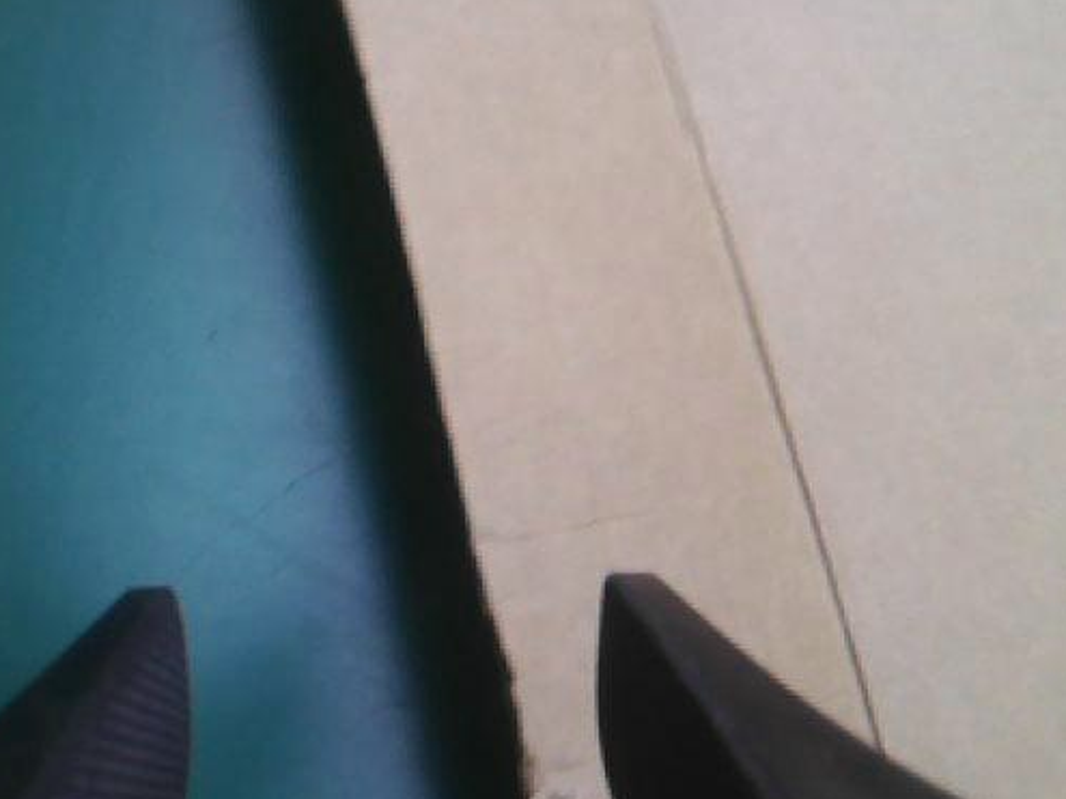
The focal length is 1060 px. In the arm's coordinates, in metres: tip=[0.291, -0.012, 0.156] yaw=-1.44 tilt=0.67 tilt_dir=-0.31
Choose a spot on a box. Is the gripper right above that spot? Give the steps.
Box: at (821, 237)
Going straight down, the gripper lands at: (248, 649)
Error right in the image: about 0.138 m
Error up in the image: about 0.093 m
Image right, in the arm's axes = (cos(yaw), sin(yaw)) = (cos(-1.44), sin(-1.44)) = (0.130, -0.991)
Image up, in the arm's axes = (-sin(yaw), cos(yaw)) = (0.991, 0.130)
Move = error right * image right + error up * image up = 0.138 * (0.130, -0.991) + 0.093 * (0.991, 0.130) = (0.110, -0.125) m
Goal = tip + move = (0.291, -0.012) + (0.110, -0.125) = (0.401, -0.137) m
Length of the move = sqrt(0.110^2 + (-0.125)^2) = 0.167 m
Lined up (within 0.02 m)? 0.167 >= 0.02, so no
